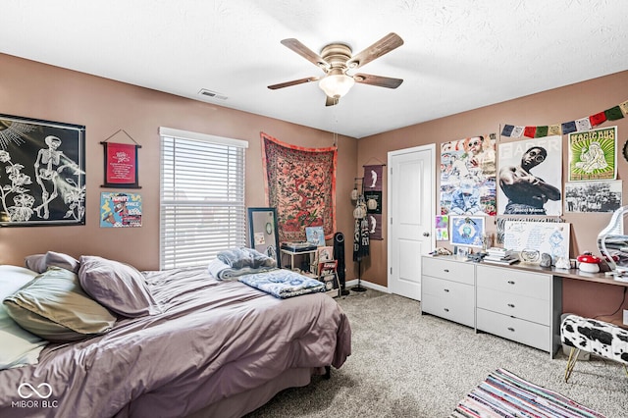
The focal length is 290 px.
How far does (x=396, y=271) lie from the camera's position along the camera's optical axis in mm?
4426

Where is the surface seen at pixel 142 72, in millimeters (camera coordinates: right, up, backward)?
(-1548, 1237, -2605)

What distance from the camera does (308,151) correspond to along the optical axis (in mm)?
4309

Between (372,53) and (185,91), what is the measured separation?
208 cm

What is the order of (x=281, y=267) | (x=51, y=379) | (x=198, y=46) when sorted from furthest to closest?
(x=281, y=267)
(x=198, y=46)
(x=51, y=379)

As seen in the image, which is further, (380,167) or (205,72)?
(380,167)

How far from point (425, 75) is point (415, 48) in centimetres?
50

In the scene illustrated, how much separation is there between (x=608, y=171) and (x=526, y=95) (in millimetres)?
1069

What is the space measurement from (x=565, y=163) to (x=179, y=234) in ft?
13.4

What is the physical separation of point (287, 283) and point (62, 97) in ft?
8.39

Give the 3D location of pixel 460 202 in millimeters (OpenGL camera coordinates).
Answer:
(1859, 81, -3652)

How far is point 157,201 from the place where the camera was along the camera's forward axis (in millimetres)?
3027

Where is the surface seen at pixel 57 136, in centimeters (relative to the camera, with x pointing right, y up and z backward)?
(-223, 63, -250)

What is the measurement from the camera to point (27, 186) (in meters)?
2.39

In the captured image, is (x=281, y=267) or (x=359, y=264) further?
(x=359, y=264)

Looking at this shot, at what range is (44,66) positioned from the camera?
246 centimetres

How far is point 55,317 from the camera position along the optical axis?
1.43 meters

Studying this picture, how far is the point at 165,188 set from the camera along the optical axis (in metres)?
3.10

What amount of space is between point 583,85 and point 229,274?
12.4 ft

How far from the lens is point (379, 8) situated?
5.80 ft

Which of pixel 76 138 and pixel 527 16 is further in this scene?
pixel 76 138

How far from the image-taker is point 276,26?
1.94 meters

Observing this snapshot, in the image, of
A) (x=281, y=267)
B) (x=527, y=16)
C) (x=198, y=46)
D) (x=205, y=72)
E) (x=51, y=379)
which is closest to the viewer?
(x=51, y=379)
